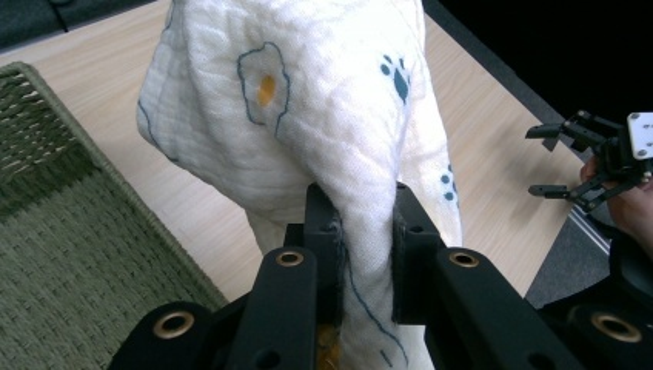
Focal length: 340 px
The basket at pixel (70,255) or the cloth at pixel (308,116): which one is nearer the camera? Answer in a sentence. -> Measured from the camera, the closer of the basket at pixel (70,255) and the cloth at pixel (308,116) is the cloth.
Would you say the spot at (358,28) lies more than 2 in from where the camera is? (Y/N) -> Y.
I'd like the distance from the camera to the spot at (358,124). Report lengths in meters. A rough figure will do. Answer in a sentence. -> Along the camera's viewing axis, the spot at (358,124) is 0.08 m out.
